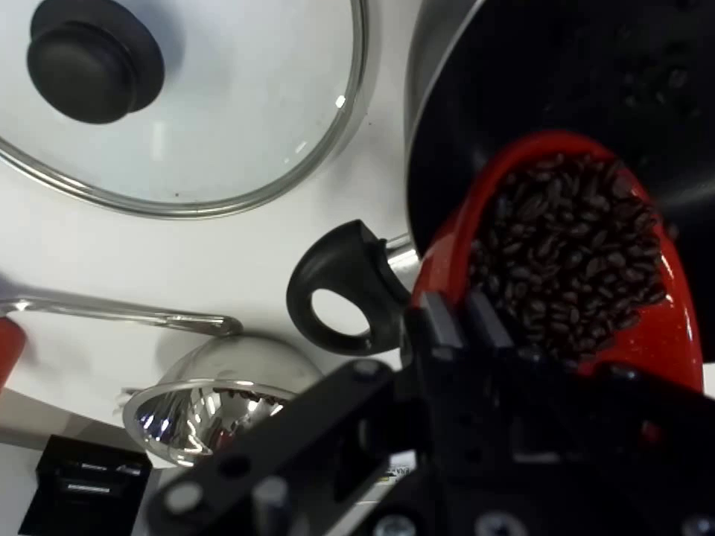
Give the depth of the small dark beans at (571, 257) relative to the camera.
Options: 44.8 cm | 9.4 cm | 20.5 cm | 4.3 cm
20.5 cm
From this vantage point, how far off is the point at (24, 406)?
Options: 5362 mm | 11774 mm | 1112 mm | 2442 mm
1112 mm
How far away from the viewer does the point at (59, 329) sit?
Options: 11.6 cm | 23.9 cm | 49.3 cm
49.3 cm
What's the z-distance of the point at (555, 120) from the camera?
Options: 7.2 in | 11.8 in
11.8 in
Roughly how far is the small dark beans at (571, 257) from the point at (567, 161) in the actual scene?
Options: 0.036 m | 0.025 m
0.036 m
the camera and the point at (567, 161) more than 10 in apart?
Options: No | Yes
No
